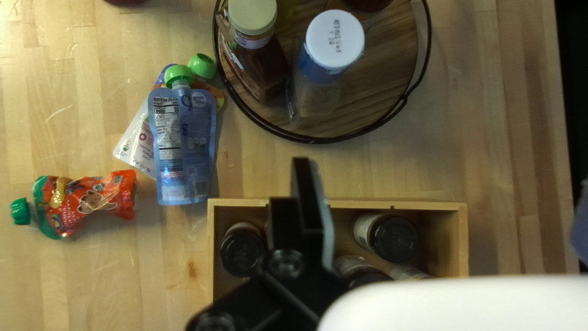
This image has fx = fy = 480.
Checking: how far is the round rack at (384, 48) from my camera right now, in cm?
Roughly 55.6 cm.
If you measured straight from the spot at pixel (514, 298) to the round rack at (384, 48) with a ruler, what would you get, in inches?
Roughly 19.5 in.
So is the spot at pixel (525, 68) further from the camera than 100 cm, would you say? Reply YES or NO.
NO.
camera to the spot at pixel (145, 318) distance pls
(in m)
Roughly 0.540 m.
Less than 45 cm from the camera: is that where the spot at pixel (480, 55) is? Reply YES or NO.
NO.
